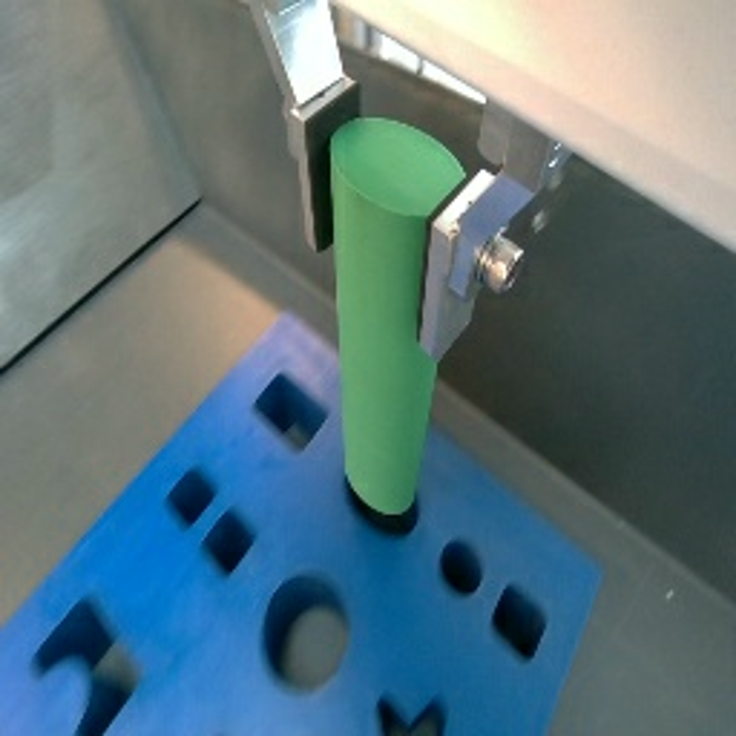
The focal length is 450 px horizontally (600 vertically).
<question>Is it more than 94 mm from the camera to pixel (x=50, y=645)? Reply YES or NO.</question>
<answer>YES</answer>
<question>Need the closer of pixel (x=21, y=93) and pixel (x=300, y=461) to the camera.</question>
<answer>pixel (x=300, y=461)</answer>
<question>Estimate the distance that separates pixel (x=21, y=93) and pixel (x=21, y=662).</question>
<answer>about 350 mm</answer>
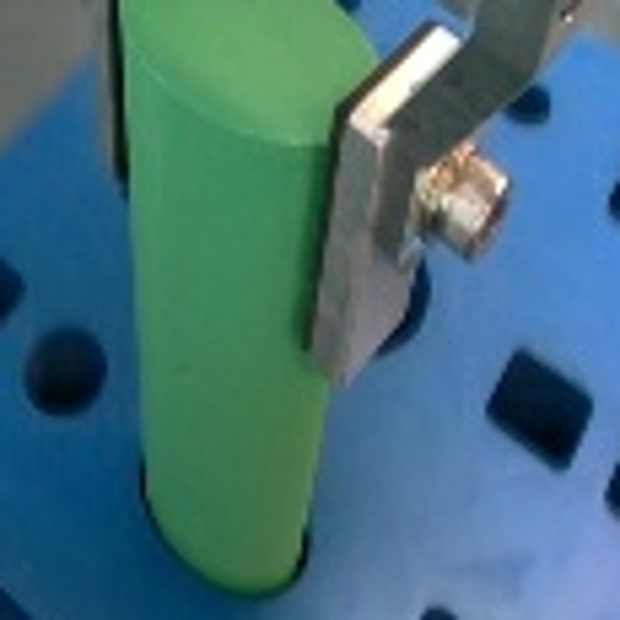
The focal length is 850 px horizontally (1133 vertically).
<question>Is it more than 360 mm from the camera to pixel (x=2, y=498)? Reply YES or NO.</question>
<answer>NO</answer>
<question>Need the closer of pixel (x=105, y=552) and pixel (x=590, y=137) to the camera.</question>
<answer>pixel (x=105, y=552)</answer>
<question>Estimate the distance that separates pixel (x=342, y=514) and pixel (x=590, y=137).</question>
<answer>about 133 mm</answer>
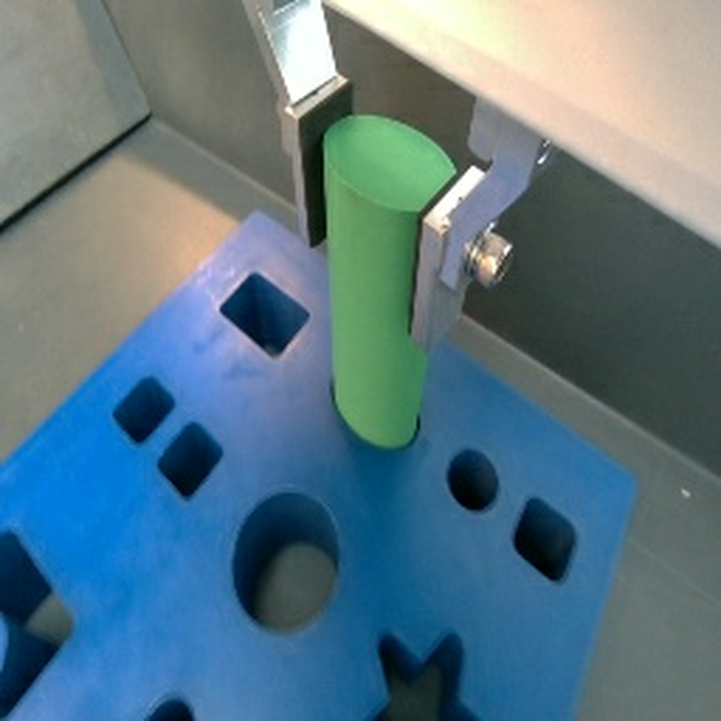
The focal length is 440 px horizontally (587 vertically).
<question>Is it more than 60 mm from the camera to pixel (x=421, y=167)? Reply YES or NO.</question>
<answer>YES</answer>
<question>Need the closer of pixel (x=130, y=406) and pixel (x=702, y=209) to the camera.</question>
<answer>pixel (x=702, y=209)</answer>
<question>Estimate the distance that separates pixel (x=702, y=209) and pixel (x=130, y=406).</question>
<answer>about 222 mm</answer>
